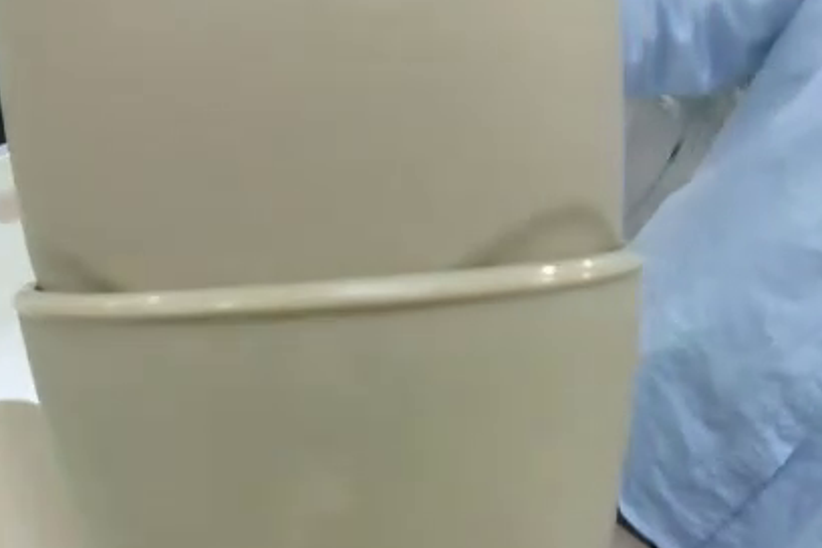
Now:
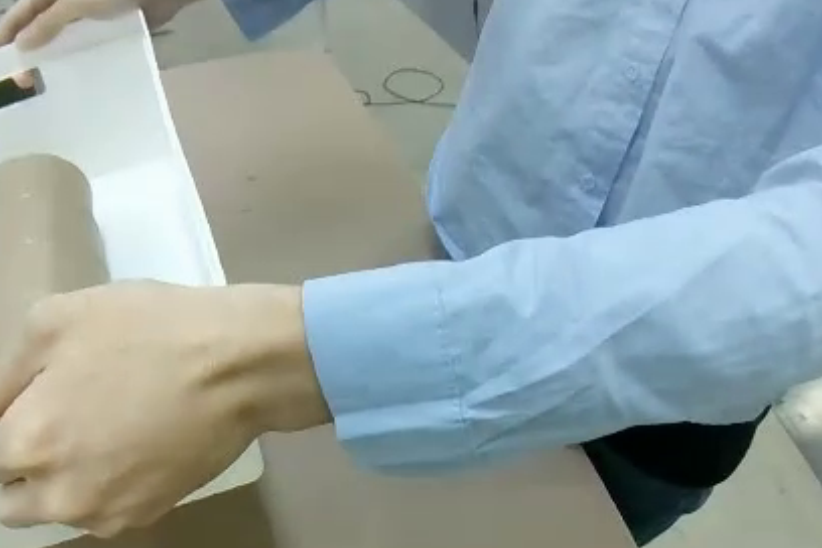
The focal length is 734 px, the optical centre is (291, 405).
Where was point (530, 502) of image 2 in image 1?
out of view
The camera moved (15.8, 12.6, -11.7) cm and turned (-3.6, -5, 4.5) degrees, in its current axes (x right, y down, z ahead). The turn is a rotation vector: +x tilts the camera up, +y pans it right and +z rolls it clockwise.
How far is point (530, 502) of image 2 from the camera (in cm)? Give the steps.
In image 1: out of view, so can't triangulate
Depth: about 48.5 cm
